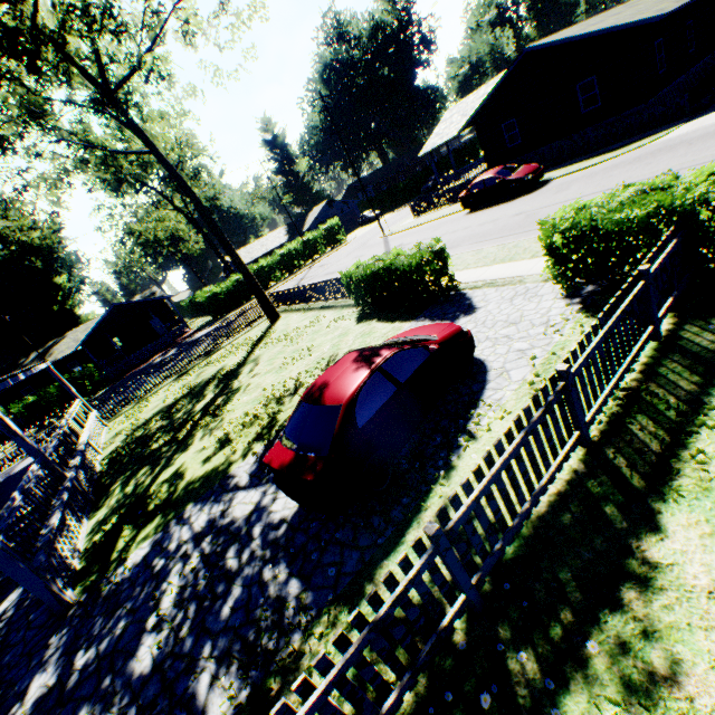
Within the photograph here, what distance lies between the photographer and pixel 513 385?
21.2ft

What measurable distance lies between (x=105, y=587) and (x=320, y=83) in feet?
279

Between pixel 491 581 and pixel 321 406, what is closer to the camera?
pixel 491 581

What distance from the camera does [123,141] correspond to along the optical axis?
20.6 meters

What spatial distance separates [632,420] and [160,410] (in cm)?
1826

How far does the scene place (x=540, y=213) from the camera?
1498cm

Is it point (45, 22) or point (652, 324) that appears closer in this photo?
point (652, 324)

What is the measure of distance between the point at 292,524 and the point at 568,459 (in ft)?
14.5

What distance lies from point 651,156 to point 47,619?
23402mm

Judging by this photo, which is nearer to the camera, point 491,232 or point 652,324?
point 652,324

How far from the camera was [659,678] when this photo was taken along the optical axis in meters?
2.75

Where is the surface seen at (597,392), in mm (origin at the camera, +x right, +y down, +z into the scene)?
(3278, 481, 4891)

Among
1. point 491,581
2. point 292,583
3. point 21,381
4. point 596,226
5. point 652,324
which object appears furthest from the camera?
point 21,381

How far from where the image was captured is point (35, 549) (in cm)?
749

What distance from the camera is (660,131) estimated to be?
54.9 ft

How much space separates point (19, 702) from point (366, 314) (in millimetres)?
12789

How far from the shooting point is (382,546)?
491cm

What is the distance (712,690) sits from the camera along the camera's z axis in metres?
2.58

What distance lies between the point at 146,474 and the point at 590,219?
44.5ft

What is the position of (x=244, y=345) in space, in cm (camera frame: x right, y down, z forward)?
(-657, -68, 2072)

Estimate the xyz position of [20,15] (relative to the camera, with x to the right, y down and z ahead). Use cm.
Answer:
(-1148, -1167, 1219)

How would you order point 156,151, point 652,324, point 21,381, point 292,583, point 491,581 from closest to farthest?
point 491,581, point 292,583, point 652,324, point 156,151, point 21,381

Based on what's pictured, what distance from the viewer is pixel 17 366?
4166 centimetres
